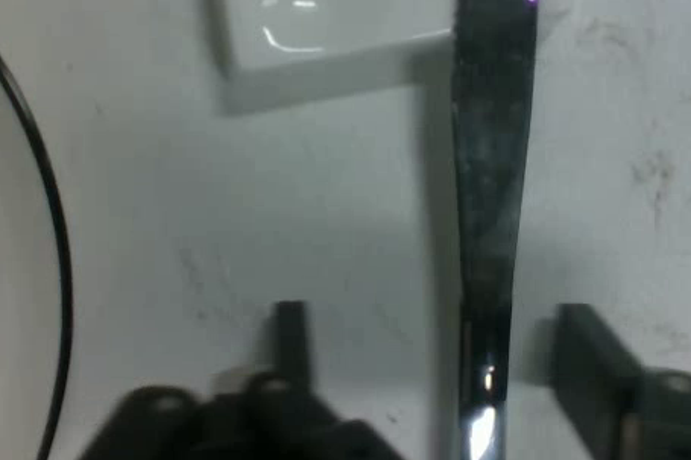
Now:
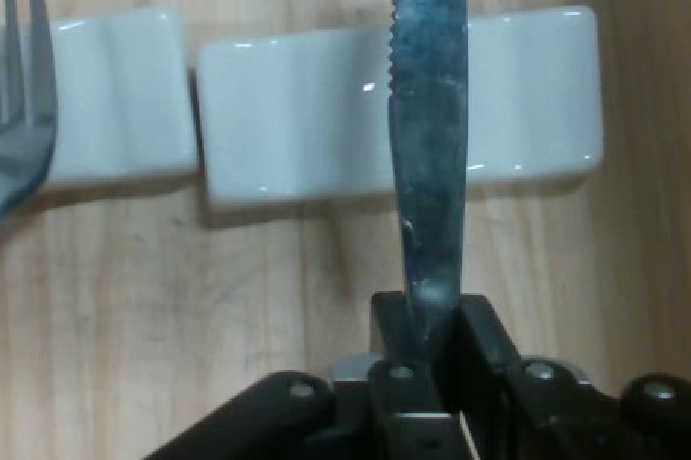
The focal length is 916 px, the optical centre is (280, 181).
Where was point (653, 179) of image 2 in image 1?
out of view
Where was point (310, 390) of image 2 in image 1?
on the gripper
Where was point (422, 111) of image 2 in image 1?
moved
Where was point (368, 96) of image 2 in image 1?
out of view
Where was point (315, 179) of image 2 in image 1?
out of view
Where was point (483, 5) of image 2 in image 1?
out of view
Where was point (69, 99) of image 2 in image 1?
out of view
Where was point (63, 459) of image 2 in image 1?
out of view
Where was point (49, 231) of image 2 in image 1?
out of view
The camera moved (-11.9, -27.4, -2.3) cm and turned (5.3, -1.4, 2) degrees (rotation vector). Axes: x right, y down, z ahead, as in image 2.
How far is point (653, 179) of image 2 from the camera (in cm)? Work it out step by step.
In image 1: out of view, so can't triangulate
Estimated depth ≈ 25.8 cm
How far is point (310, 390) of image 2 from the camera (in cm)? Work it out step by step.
In image 1: it moves with the camera, so can't triangulate
Estimated depth ≈ 13.5 cm
